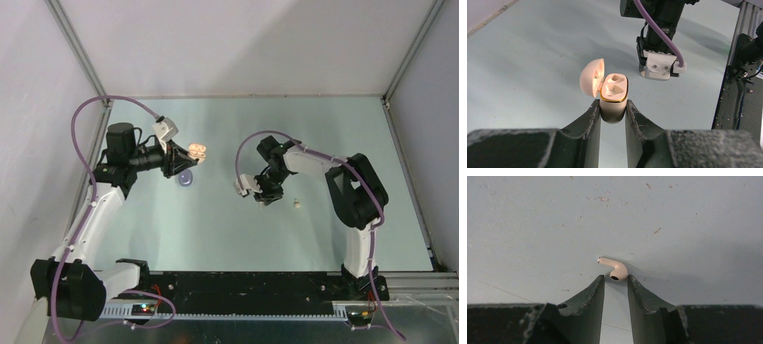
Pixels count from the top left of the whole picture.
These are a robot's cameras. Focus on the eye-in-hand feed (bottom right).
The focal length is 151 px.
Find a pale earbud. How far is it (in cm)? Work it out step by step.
Position in the image: (615, 270)
Endpoints: (606, 258), (624, 279)
Span in the image = sqrt((624 - 606)^2 + (279 - 258)^2) = 28 px
Actual span: about 2.7 cm
Distance from the camera = focal length * actual span / span in the image = 151 * 2.7 / 28 = 14.6 cm
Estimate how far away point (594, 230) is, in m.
0.135
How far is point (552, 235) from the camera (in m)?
0.138
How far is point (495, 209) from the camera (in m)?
0.131
